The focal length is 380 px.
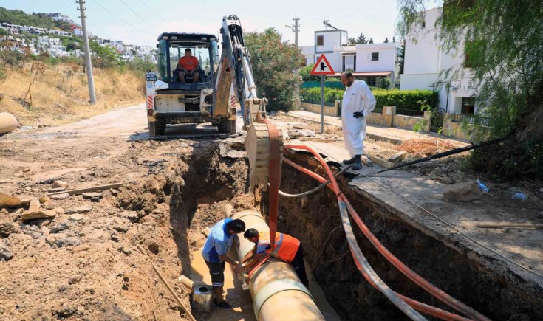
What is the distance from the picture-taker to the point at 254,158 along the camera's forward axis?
4.62 metres

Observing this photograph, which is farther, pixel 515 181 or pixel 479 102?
pixel 479 102

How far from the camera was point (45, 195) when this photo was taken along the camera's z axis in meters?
5.65

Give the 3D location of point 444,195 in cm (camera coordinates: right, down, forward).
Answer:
(230, 47, 507)

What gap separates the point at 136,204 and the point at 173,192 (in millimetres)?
1211

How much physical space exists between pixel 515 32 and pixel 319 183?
12.9ft

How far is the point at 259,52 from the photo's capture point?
60.5 ft

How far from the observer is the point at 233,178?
8812 millimetres

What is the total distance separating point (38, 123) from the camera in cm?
1457

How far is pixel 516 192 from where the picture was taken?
526cm

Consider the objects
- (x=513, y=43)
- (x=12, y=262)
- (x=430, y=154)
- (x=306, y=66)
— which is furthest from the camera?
(x=306, y=66)

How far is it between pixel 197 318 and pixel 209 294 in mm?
369

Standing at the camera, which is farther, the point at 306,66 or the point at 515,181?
the point at 306,66

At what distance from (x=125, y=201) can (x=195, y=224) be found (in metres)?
2.44

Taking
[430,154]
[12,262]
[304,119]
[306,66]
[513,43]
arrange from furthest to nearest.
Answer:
1. [306,66]
2. [304,119]
3. [430,154]
4. [513,43]
5. [12,262]

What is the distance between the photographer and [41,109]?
17.4 m

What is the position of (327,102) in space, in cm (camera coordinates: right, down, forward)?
(376, -392, 2552)

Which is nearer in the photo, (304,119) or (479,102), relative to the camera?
(479,102)

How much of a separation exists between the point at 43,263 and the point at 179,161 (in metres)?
4.31

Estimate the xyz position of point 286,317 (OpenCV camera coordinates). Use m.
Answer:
(0.17, 1.82, 4.39)

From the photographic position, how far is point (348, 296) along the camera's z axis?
5692mm

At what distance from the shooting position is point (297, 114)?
22.3m

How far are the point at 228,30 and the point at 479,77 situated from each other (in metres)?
4.86
